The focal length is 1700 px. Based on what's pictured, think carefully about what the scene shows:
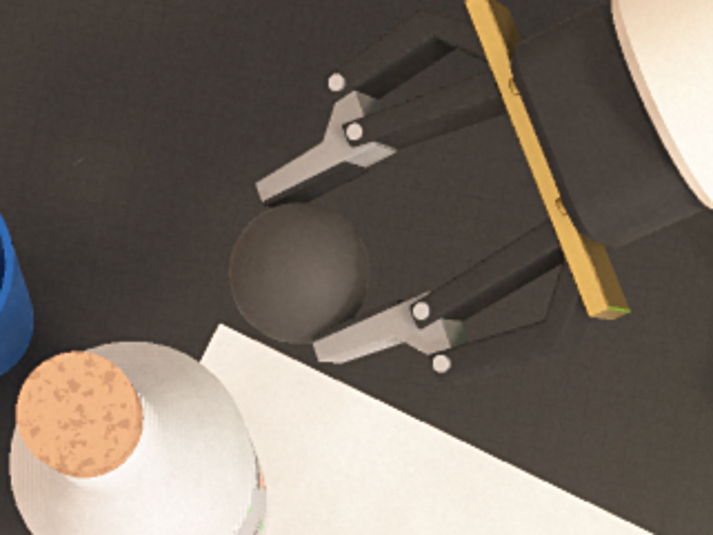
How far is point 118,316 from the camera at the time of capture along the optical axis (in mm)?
729

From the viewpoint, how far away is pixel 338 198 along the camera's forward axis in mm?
742

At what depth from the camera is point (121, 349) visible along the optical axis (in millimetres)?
527

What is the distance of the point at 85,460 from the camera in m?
0.415

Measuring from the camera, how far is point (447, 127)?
470 millimetres

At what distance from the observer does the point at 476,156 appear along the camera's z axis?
29.39 inches
